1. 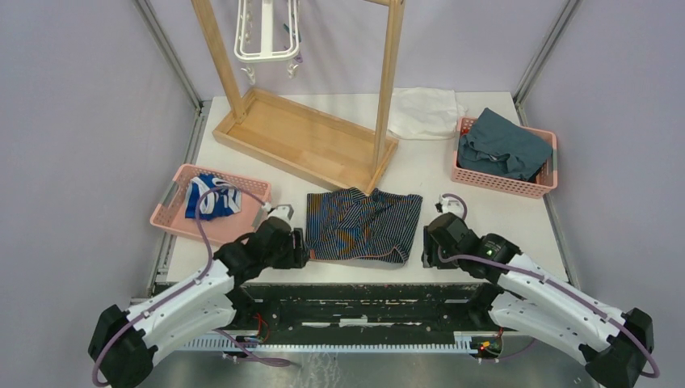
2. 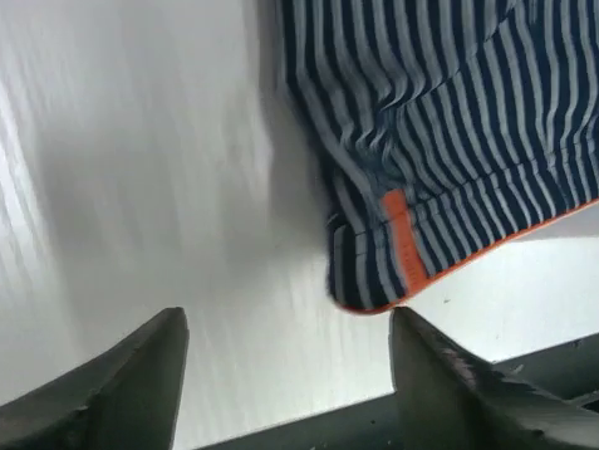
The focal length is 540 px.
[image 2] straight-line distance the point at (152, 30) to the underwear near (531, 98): 123 millimeters
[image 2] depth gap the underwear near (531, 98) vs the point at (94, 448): 107 millimeters
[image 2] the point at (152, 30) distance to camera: 150 millimeters
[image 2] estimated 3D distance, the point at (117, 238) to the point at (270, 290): 52 millimeters
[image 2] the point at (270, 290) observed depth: 179 millimeters
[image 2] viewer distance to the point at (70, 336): 163 millimeters
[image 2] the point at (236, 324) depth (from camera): 178 millimeters
